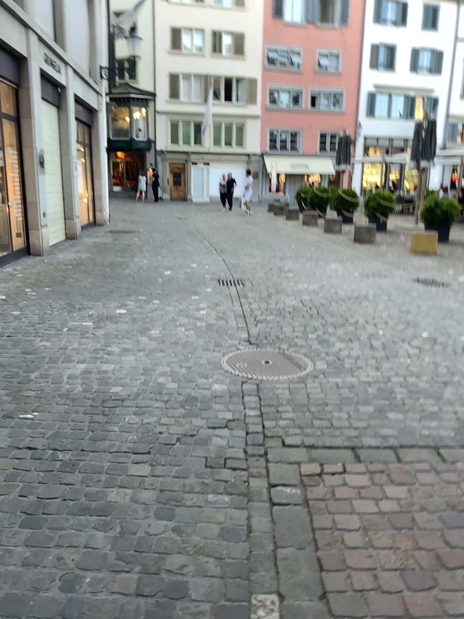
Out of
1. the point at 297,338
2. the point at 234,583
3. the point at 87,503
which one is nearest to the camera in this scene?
the point at 234,583

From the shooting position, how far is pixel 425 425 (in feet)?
9.49

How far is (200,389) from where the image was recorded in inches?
135

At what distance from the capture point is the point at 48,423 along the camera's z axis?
2832mm

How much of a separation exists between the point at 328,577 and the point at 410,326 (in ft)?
11.2

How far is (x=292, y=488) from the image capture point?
2301 millimetres

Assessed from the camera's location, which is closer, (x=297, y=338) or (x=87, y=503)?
(x=87, y=503)

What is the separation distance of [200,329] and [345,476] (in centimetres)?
261

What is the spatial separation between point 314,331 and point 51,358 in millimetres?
2315

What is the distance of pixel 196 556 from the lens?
1857 millimetres

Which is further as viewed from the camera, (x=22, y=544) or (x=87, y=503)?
(x=87, y=503)

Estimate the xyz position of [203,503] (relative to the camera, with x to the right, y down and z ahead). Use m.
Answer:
(-0.12, 0.85, 2.18)

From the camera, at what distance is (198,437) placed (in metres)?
2.76

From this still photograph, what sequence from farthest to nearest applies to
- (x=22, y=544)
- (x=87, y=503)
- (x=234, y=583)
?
(x=87, y=503), (x=22, y=544), (x=234, y=583)

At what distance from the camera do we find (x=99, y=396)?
321cm

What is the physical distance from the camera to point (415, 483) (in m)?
2.33

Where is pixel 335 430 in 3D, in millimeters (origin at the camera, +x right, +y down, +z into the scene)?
(585, 712, 2861)

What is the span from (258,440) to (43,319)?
2.91 meters

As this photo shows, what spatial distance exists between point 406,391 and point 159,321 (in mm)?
2472

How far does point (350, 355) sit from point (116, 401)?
6.30 ft

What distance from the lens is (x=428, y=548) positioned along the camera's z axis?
6.26ft

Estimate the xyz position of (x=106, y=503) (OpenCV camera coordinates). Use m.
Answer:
(-0.52, 0.83, 2.14)
